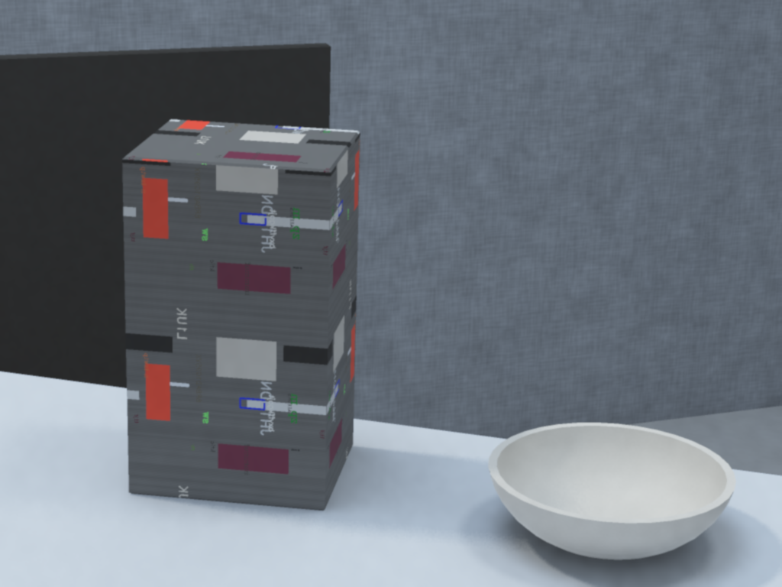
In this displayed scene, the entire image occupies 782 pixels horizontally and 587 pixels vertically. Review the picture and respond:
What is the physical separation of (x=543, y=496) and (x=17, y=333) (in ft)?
1.538

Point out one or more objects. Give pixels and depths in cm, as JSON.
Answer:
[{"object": "bowl", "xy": [611, 488], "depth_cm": 63.9}]

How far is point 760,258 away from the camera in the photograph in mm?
3625

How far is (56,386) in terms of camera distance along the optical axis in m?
0.734

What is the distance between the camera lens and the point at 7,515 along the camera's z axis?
61.7 centimetres

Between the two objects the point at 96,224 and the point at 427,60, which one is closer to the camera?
the point at 96,224

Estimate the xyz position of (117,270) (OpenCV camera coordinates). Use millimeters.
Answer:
(-157, -13, 1021)

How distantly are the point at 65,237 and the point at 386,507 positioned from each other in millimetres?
429

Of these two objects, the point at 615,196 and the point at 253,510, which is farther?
the point at 615,196

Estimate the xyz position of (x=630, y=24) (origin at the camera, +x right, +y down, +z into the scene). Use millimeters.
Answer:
(453, -509, 3357)

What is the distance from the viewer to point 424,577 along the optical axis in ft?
1.908

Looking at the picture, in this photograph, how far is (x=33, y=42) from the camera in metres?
2.972

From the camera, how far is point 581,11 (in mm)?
3313

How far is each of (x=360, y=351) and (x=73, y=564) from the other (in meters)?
2.783

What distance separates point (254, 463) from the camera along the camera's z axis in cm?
62.5

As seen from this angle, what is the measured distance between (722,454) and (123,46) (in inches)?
55.69

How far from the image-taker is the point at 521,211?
11.143 ft

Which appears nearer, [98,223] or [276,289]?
[276,289]
